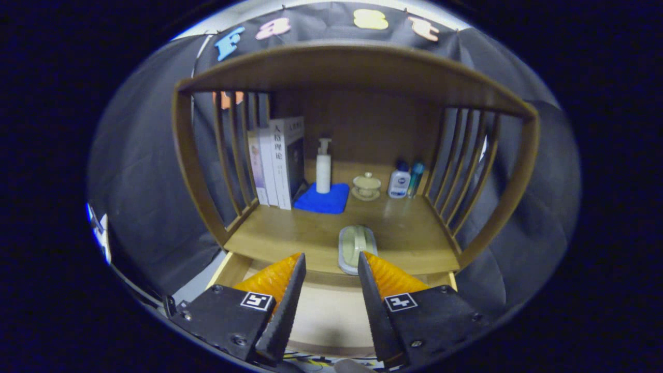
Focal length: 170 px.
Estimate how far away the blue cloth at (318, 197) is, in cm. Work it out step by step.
True span ~ 14.0 cm
Edges: (299, 197), (347, 199)
Span in the image = sqrt((347 - 299)**2 + (199 - 197)**2) = 48 px
Distance = focal length * true span / span in the image = 170 * 14.0 / 48 = 49.6 cm
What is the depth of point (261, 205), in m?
0.457
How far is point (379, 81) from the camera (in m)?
0.260
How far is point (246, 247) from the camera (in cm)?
30.5
